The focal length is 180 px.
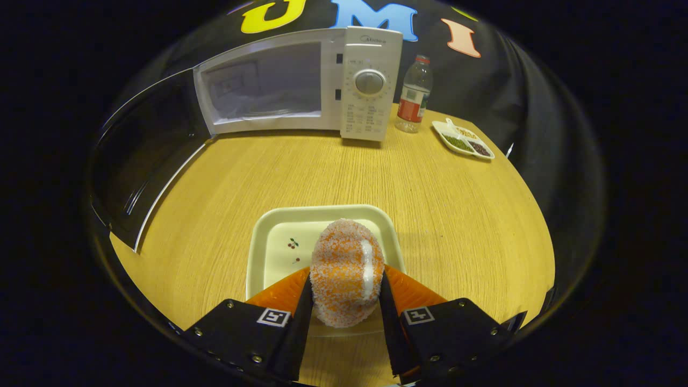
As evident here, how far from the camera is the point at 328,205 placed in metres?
0.21

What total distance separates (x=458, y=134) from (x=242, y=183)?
19.62 inches

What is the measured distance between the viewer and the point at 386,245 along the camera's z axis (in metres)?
0.18

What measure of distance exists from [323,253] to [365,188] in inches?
5.38

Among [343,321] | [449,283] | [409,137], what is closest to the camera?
[343,321]

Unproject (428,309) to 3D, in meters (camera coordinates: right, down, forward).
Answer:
(0.044, 0.066, 0.063)

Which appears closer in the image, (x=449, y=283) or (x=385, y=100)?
(x=449, y=283)

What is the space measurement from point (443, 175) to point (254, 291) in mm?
326

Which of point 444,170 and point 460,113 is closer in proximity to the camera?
point 444,170

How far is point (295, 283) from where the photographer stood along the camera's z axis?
0.11m

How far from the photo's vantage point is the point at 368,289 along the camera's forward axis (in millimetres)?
102

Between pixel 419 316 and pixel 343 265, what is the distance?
0.07 meters

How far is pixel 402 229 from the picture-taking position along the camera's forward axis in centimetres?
19.1

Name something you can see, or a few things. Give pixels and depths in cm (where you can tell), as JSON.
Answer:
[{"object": "plastic bottle", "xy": [414, 94], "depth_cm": 27.1}, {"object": "white microwave", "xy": [301, 86]}, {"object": "wooden table", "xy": [441, 215], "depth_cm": 20.5}, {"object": "pale square plate", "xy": [279, 236], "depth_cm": 17.9}, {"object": "orange sugared bun", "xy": [346, 269], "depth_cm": 10.8}]

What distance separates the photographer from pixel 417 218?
0.20 m

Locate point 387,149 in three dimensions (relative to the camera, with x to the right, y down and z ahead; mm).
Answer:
(80, -103, 302)

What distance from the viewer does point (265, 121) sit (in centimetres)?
29.3

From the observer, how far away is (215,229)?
0.569 ft
